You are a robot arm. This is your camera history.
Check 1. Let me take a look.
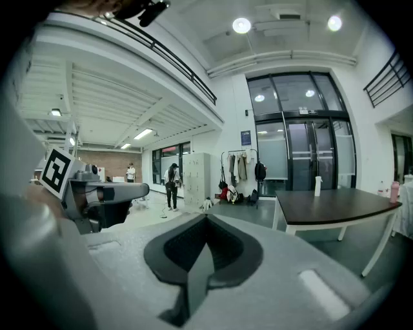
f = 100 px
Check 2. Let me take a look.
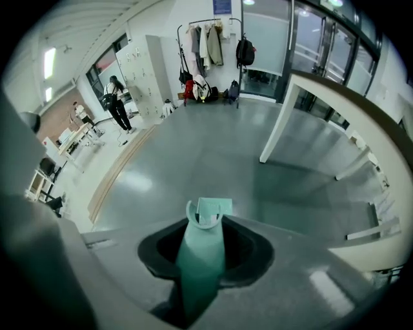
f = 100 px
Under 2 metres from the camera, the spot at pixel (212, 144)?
Yes.
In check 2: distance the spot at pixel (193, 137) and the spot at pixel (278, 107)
About 1.90 metres, straight-line.
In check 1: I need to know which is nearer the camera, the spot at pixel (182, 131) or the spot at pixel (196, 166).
The spot at pixel (196, 166) sits closer.
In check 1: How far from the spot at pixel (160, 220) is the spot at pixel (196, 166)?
Roughly 1.81 metres.
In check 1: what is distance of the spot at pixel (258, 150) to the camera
It's 2.62 metres away.
